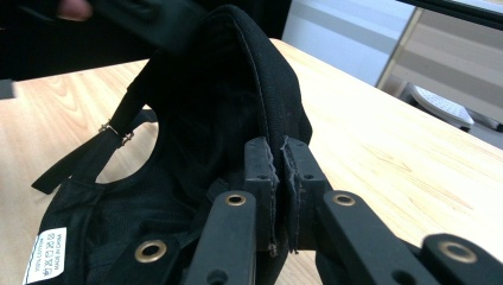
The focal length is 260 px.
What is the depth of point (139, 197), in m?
0.22
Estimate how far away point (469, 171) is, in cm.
34.2
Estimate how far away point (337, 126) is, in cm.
37.6
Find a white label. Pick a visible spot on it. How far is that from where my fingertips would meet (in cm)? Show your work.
Where the fingertips would meet: at (271, 157), depth ≈ 11.2 cm
White label: at (44, 252), depth ≈ 17.0 cm
Ahead = object depth - fingertip depth = 17.0 - 11.2 = 5.8 cm
Right of the fingertips ≈ -14.6 cm
Down from the fingertips ≈ 6.7 cm
Total distance = √(ahead² + right² + down²) = √(5.8² + (-14.6)² + 6.7²) = 17.1 cm
